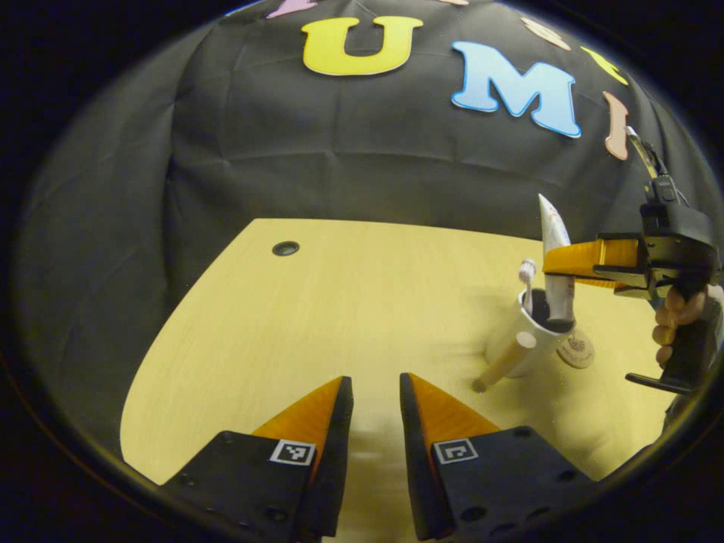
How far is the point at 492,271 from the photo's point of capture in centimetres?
52.8

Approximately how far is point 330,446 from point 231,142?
877 mm

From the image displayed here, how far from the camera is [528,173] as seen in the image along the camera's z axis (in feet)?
1.936

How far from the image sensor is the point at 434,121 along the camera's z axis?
0.549 meters

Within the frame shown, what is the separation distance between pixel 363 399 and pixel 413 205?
2.042 ft

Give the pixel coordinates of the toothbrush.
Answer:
(528, 275)

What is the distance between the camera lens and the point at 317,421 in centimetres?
8.7

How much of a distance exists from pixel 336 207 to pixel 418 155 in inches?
12.23

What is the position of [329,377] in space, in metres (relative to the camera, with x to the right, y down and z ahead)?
(-0.048, 0.170, 0.309)

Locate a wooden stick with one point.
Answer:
(504, 363)

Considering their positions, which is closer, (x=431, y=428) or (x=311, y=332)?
(x=431, y=428)

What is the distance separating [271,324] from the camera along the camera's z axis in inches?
15.04

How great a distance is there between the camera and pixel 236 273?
0.493 meters

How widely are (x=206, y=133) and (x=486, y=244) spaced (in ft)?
3.351

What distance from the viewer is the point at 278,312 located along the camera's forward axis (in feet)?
1.330

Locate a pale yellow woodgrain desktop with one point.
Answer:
(339,302)

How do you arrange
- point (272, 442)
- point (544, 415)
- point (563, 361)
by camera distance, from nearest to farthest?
1. point (272, 442)
2. point (544, 415)
3. point (563, 361)

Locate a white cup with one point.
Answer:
(523,339)

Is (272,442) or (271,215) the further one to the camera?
(271,215)

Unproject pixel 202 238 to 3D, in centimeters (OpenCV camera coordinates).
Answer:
(-63.1, -14.8, 79.5)

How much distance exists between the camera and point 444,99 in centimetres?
49.9
